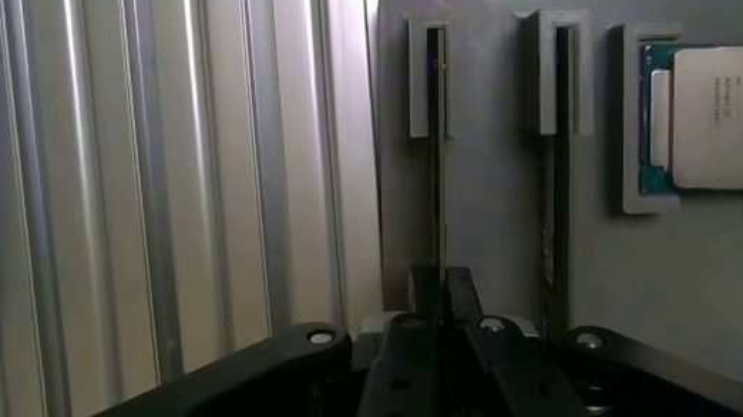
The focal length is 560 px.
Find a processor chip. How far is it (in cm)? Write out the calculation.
Location: (732, 93)
Edges: (734, 47), (734, 188)
Size in pixels = 188 - 47 = 141 px
Physical size ~ 4.2 cm
Distance = focal length * physical size / size in pixels = 560 * 4.2 / 141 = 16.7 cm
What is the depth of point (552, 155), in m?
0.17
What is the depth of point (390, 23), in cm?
17.8
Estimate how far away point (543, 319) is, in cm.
18.0
